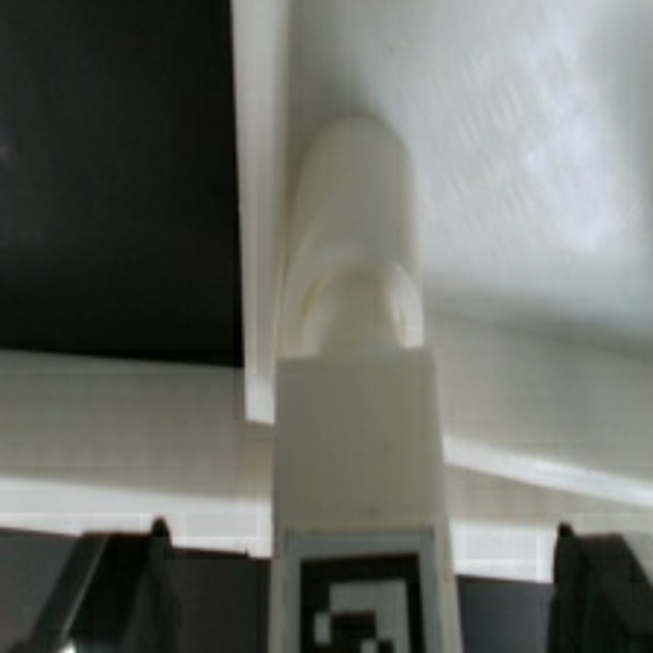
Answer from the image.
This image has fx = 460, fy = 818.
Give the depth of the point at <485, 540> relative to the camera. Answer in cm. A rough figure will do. 14 cm or so.
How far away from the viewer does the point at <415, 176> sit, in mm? It's 117 mm away.
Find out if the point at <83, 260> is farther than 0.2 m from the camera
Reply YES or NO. NO
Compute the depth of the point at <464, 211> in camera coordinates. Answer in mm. The camera is 123 mm from the point at <464, 211>.
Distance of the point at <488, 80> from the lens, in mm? It's 107 mm away.
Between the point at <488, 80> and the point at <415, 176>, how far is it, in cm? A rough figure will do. They're about 2 cm apart.
